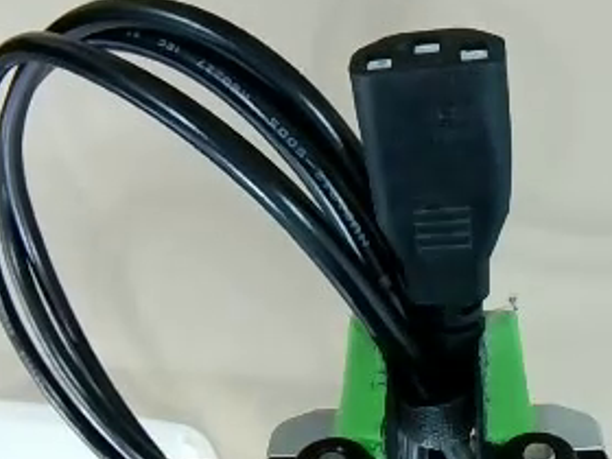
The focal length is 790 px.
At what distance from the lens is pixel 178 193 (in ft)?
1.128

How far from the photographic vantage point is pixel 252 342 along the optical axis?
0.372m

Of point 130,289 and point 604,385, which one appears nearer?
point 604,385

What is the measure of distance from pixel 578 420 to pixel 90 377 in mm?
107

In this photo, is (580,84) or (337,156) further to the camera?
(580,84)

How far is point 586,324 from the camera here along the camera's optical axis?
314 millimetres

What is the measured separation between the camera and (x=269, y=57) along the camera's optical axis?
0.460 ft

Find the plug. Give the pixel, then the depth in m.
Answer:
(438, 182), 0.122 m

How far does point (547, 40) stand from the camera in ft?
0.869

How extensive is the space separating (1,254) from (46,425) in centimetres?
28.1

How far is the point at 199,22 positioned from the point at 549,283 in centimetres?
21.5

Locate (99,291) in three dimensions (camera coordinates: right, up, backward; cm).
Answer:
(-10.4, -3.1, -38.6)

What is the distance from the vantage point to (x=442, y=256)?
130mm

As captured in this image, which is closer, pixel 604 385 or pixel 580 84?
pixel 580 84

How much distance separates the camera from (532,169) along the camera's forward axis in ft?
0.949

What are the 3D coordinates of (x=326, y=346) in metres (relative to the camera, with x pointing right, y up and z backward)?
(0.009, -0.053, -0.360)

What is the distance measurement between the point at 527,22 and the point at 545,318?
0.410 feet

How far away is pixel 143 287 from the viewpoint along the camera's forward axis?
1.233 feet
